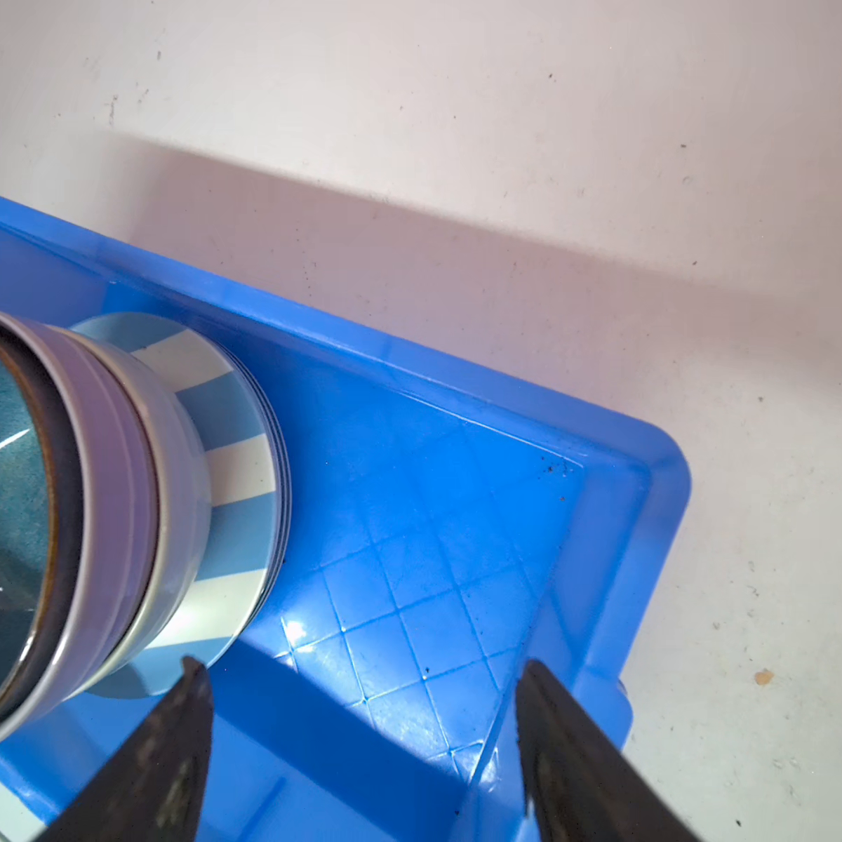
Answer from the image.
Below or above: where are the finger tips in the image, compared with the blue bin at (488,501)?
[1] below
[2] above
1
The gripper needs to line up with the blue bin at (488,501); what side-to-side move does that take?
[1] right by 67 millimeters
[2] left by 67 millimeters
1
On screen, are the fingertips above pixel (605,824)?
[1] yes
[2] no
1
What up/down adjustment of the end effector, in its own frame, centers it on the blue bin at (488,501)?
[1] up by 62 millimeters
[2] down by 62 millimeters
2
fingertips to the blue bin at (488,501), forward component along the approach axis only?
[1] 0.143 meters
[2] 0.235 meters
1
